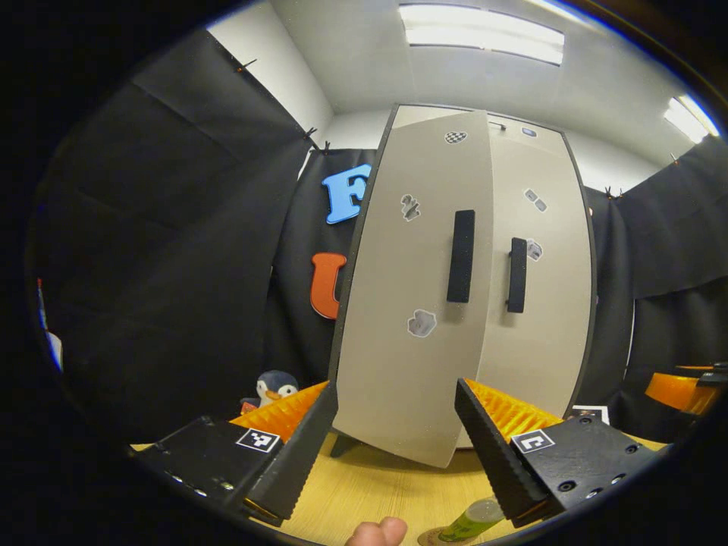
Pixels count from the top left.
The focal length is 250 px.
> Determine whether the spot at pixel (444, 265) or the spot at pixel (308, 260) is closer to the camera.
spot at pixel (444, 265)
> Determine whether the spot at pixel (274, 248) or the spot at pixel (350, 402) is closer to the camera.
spot at pixel (350, 402)
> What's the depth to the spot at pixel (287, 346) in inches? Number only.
34.9
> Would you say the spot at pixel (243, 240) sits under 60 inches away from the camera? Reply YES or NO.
YES.
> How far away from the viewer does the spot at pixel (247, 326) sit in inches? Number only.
31.5
